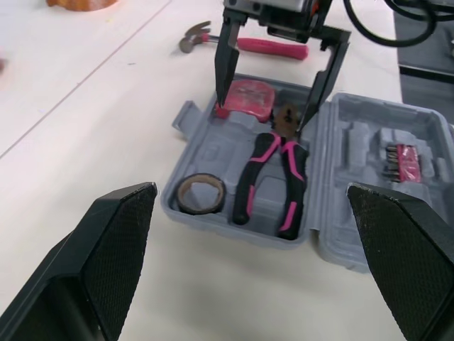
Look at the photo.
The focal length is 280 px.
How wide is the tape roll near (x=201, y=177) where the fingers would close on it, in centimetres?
approx. 4.1 cm

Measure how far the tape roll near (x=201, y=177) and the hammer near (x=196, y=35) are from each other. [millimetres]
approx. 256 mm

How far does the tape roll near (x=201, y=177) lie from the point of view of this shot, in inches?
approx. 9.8 in

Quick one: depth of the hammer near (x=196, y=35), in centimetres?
approx. 40.5 cm

